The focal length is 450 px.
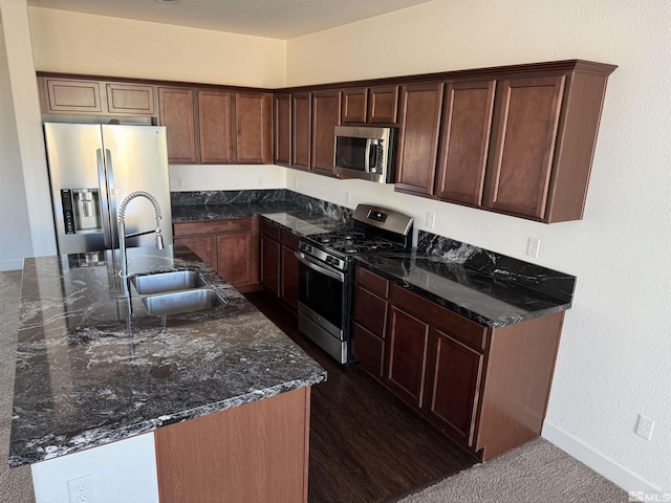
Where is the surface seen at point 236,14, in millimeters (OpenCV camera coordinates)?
(-855, -2048, 3906)

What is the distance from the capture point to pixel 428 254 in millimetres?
3402

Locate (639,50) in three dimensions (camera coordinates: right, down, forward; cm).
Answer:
(143, -94, 213)

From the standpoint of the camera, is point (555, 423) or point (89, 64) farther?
point (89, 64)

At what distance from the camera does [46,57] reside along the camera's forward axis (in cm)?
407

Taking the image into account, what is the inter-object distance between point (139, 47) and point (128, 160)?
1.28 metres

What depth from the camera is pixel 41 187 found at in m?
3.87

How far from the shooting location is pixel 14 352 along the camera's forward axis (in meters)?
3.52

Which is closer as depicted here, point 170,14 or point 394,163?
point 394,163

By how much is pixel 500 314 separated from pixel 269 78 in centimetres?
394

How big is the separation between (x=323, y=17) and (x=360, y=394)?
312 centimetres

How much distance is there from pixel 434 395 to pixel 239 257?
2732 mm

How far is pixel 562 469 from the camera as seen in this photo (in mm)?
2518

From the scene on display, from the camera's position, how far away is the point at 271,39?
5.02 m

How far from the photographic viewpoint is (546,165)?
7.29 ft

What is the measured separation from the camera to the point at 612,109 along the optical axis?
88.8 inches

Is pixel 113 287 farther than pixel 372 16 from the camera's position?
No

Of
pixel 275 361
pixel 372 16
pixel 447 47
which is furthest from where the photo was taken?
pixel 372 16

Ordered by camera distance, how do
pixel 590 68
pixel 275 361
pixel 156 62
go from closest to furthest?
pixel 275 361
pixel 590 68
pixel 156 62

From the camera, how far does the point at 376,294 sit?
10.2ft

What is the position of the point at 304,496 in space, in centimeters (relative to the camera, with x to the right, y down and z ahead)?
(-12, 98, 182)

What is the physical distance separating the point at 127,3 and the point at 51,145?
1303 mm

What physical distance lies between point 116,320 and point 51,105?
2847mm
